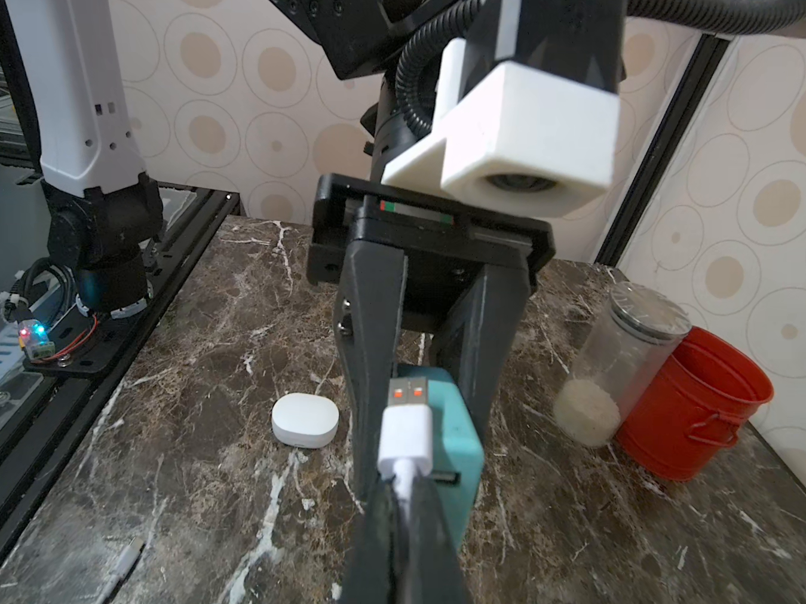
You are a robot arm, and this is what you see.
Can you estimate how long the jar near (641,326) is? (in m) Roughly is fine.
0.16 m end to end.

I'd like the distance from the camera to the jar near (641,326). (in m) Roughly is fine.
0.34 m, roughly.

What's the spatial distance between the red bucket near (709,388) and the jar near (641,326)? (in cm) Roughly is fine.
Somewhere around 8 cm.

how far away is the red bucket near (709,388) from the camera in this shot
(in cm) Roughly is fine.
Roughly 35 cm.

